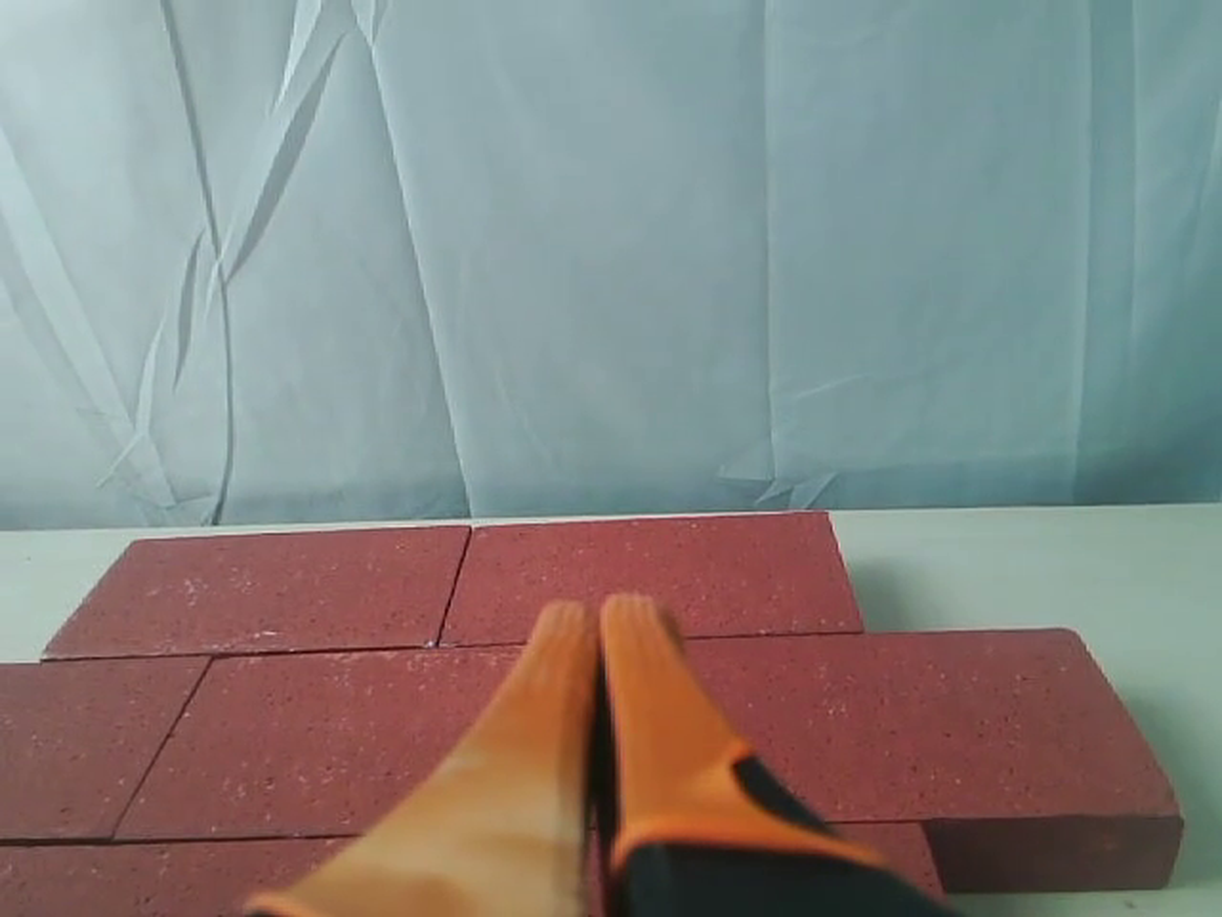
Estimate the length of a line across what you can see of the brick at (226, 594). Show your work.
Real span: about 23.6 cm
Endpoints: (84, 600), (451, 585)
Apparent span = sqrt((451 - 84)^2 + (600 - 585)^2) = 367 px
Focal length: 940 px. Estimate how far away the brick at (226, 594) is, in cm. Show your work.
Distance from the camera = focal length * real span / apparent span = 940 * 23.6 / 367 = 60.4 cm
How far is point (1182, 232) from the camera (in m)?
0.613
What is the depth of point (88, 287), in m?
0.698
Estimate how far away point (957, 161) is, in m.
0.603
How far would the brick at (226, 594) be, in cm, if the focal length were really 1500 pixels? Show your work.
Distance from the camera = focal length * real span / apparent span = 1500 * 23.6 / 367 = 96.5 cm
